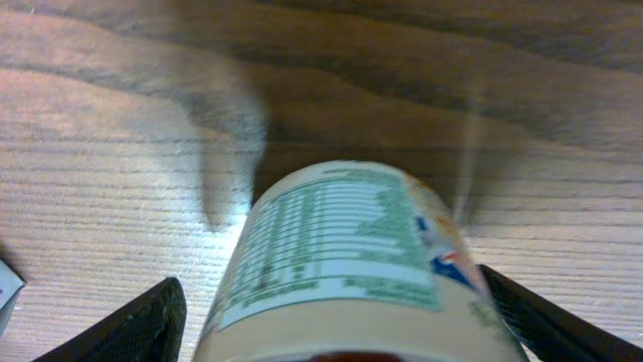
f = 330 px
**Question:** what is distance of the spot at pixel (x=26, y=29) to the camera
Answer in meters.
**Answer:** roughly 0.082 meters

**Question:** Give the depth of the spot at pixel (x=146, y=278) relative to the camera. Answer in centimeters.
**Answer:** roughly 12.6 centimeters

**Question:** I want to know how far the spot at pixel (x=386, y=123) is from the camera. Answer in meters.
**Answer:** roughly 0.089 meters

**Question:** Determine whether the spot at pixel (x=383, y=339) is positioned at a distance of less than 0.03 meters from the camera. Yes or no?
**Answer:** no

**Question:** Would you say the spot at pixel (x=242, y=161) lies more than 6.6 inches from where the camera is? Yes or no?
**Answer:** no

